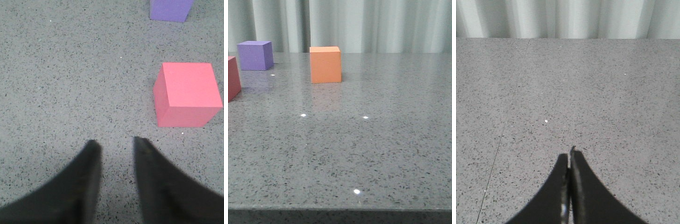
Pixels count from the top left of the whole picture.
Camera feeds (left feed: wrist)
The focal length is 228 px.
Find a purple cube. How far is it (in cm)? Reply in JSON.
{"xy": [170, 9], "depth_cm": 37.7}
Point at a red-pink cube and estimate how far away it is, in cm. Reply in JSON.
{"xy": [187, 93], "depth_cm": 25.6}
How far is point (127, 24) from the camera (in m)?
0.387
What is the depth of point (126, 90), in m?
0.324
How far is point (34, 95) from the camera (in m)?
0.310
